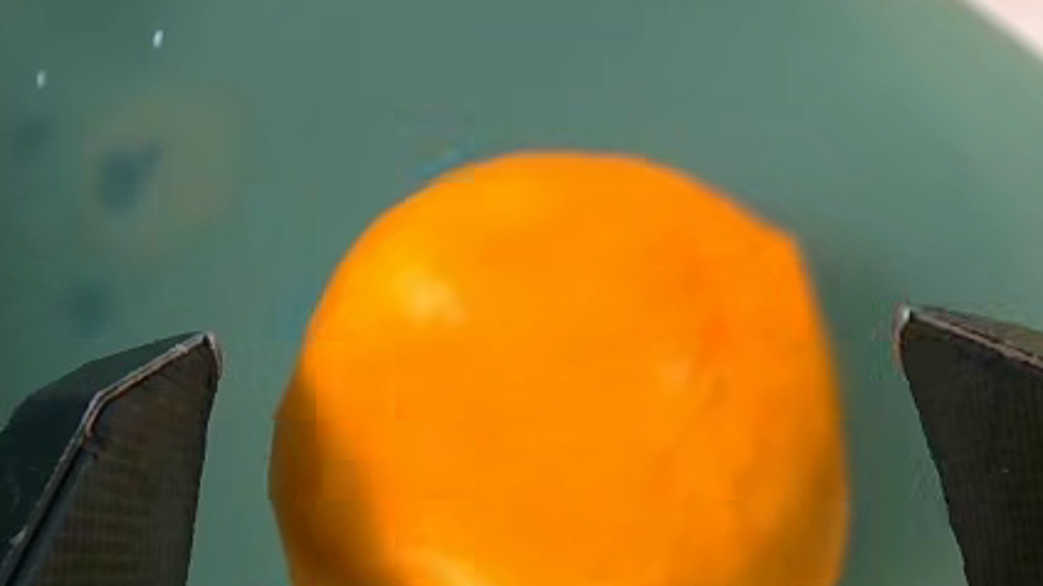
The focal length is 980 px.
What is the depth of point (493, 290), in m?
0.089
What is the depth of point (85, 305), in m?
0.192
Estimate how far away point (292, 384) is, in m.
0.097
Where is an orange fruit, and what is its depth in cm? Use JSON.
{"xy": [559, 475], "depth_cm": 8.2}
